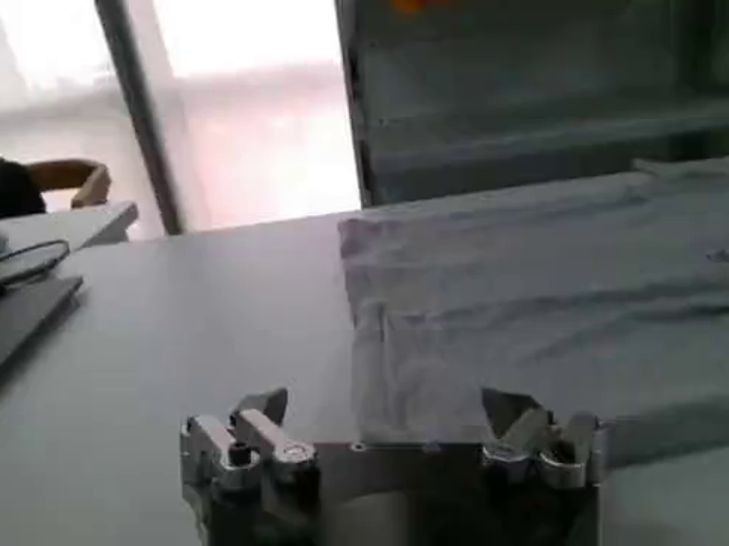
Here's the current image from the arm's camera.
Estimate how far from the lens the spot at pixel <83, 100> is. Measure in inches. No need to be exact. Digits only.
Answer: 63
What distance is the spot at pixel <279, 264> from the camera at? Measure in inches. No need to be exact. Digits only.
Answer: 17
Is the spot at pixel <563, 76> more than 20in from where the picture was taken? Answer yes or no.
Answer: Yes.
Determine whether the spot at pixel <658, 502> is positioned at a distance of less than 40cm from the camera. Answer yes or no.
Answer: Yes.
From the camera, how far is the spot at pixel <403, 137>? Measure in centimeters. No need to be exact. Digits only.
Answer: 122
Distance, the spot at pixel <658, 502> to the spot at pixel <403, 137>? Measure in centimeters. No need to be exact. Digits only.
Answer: 112
